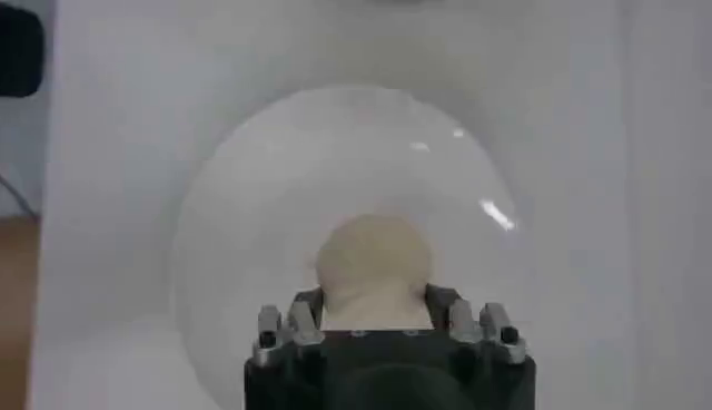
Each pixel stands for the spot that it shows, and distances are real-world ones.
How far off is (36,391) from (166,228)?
13.7 cm

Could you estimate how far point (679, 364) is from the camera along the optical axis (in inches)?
16.20

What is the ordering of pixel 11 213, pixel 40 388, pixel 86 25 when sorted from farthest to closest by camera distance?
pixel 11 213 → pixel 86 25 → pixel 40 388

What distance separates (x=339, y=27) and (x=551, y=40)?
0.25 metres

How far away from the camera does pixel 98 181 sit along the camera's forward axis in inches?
10.70

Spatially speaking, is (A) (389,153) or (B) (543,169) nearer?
(A) (389,153)

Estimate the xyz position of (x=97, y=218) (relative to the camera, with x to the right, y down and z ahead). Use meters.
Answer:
(-0.196, 0.007, 0.269)

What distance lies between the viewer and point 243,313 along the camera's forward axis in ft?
0.95

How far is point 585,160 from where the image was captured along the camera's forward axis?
0.41 metres

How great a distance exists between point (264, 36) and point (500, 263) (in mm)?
309

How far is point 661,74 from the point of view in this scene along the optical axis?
0.41 m

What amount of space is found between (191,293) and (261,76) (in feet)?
0.62

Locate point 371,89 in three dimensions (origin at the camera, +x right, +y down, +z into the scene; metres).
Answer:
(0.011, -0.105, 0.316)

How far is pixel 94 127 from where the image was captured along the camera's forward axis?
0.27 meters

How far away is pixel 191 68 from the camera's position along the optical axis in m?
0.30

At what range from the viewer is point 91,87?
0.28 meters

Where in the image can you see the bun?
[373, 262]

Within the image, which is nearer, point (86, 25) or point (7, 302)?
point (86, 25)
